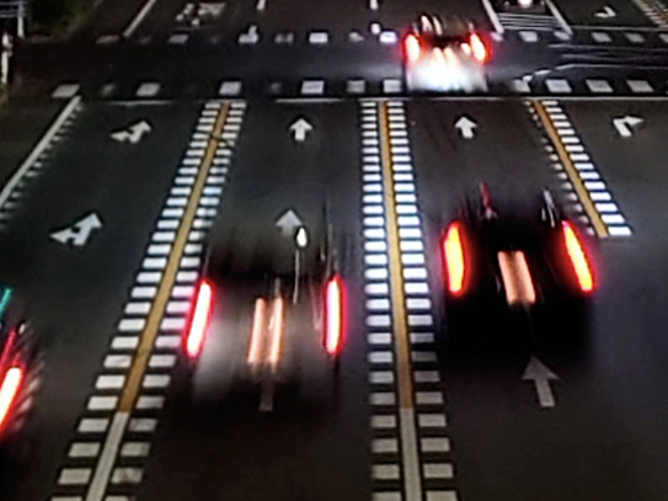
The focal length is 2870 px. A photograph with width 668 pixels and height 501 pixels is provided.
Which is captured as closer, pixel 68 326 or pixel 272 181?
pixel 68 326

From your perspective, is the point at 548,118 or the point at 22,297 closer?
the point at 22,297

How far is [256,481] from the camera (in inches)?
1057

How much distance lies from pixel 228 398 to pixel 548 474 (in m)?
4.92

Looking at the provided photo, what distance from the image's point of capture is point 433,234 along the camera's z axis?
41.8 m

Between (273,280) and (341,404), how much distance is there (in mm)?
4919

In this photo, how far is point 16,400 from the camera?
2973 cm

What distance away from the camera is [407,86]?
201 ft

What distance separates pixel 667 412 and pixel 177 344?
22.0ft

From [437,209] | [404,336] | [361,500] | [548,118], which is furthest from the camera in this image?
[548,118]

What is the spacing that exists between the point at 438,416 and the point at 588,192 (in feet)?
54.9

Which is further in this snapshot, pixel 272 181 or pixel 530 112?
pixel 530 112

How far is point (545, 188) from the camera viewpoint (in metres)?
46.5

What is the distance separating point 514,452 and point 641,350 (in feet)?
18.1

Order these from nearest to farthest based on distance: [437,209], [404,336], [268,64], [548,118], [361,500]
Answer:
[361,500]
[404,336]
[437,209]
[548,118]
[268,64]

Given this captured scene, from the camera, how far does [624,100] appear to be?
192ft

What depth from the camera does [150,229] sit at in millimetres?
42572

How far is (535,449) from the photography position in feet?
92.2

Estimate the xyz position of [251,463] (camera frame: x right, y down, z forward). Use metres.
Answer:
(-0.80, 2.05, 27.66)

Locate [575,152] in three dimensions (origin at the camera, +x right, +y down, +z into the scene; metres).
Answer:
(4.26, -1.73, 50.86)

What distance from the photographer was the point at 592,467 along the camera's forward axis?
27345 millimetres

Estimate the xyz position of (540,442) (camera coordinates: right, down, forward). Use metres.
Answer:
(2.05, 1.90, 28.43)

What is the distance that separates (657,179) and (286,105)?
41.5ft
